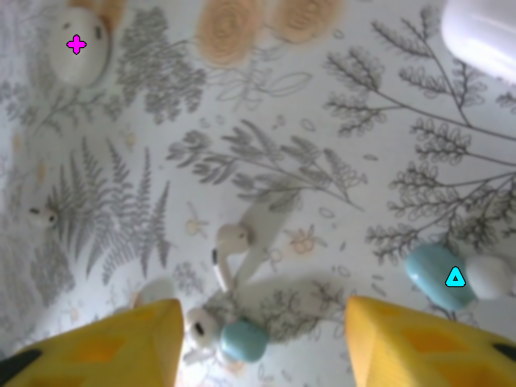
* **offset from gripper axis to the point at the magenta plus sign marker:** 11.4 cm to the left, 7.4 cm up.
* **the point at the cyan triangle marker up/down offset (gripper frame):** 0.6 cm up.
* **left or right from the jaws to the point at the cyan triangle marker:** Right.
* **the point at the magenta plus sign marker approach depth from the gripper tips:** 14.6 cm.
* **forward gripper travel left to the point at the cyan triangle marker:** 0.9 cm.
